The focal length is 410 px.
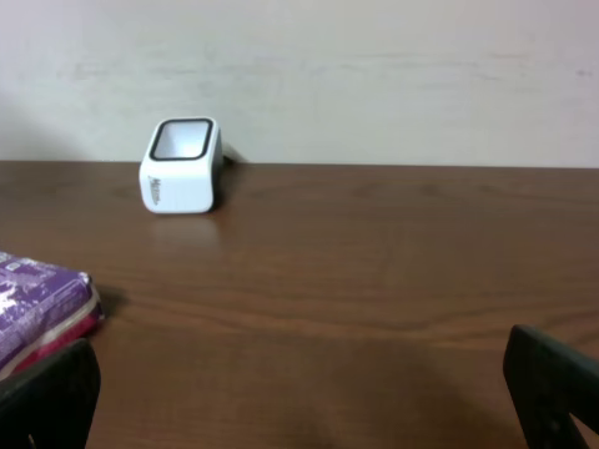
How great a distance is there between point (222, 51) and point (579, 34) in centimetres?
44.6

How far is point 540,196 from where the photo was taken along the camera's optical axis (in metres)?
0.51

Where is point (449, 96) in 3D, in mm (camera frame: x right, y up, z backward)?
(201, 171, -542)

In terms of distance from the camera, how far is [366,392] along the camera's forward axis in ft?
0.92

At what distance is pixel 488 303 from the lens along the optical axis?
13.70 inches

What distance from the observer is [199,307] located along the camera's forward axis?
0.36 metres

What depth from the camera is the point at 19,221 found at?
50.0cm

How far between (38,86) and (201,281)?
18.06 inches

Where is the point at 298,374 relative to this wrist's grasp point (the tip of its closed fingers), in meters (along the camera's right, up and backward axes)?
(0.001, -0.074, -0.198)

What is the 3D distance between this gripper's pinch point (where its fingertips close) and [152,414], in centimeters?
22.0

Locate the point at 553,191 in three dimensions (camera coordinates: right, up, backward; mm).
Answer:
(322, 42, -515)

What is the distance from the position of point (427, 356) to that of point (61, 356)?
273 millimetres

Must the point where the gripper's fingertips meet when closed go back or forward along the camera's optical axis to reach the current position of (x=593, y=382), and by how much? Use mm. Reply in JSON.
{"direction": "back", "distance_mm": 26}

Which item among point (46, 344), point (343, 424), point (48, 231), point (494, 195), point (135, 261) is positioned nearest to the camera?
point (343, 424)

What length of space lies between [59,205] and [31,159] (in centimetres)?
21.0

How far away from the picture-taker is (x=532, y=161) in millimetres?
573

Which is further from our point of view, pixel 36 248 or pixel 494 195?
pixel 494 195

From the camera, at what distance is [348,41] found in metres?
0.52

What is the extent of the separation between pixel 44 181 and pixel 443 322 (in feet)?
1.92

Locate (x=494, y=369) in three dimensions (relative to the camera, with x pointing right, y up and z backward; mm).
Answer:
(140, -104, -291)

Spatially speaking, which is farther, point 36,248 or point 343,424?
point 36,248

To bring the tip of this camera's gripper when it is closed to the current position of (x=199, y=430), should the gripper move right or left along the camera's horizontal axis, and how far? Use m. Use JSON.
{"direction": "left", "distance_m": 0.063}

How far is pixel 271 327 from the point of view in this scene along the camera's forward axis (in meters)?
0.33

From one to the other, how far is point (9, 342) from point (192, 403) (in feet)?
0.42

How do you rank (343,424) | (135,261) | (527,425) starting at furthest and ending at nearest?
(135,261), (343,424), (527,425)

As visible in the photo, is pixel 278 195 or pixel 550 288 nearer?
pixel 550 288

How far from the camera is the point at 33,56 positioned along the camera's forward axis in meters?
0.58
